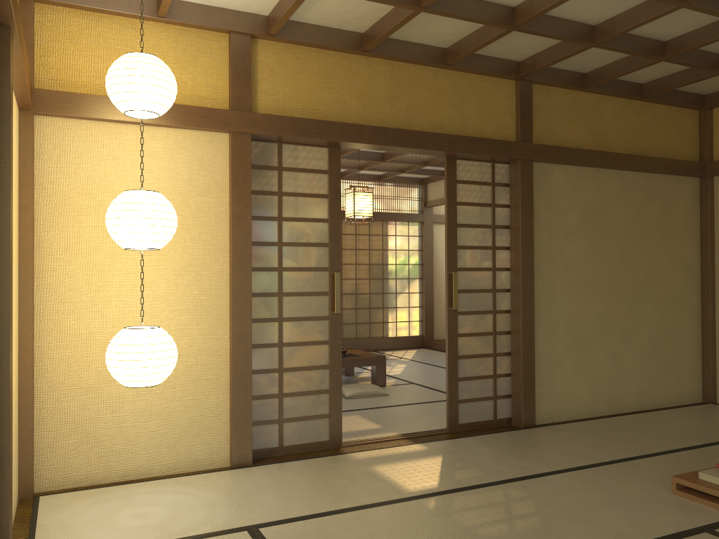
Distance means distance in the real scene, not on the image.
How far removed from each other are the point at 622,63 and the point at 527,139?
962 millimetres

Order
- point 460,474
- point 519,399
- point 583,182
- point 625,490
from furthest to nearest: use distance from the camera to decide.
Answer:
point 583,182
point 519,399
point 460,474
point 625,490

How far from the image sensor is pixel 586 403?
551 centimetres

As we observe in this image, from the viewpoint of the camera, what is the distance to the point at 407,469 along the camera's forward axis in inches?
159

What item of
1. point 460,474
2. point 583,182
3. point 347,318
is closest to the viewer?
point 460,474

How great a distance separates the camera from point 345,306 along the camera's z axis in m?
10.4

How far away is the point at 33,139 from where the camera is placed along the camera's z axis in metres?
3.59

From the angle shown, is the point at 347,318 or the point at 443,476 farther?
the point at 347,318

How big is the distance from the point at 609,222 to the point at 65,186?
4468 millimetres

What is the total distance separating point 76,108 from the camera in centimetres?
372

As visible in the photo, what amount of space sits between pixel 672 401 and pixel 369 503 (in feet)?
12.8

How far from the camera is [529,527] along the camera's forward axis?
3.09 meters

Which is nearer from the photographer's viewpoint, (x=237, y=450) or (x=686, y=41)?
(x=237, y=450)

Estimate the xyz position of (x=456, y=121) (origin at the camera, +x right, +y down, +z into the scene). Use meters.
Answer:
(0.77, -1.18, 4.96)

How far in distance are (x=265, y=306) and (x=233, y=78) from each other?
1.56 m

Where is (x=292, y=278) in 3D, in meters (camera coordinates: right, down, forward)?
(-0.48, 0.07, 4.49)

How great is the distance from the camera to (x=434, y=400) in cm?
629

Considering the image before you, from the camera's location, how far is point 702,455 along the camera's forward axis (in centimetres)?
430

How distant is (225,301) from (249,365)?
456 millimetres

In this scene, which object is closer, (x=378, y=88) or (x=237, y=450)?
(x=237, y=450)

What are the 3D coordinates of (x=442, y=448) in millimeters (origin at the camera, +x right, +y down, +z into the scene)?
(601, 1301, 4533)

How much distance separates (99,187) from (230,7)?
1460 mm

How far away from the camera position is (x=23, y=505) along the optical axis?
3.46 m
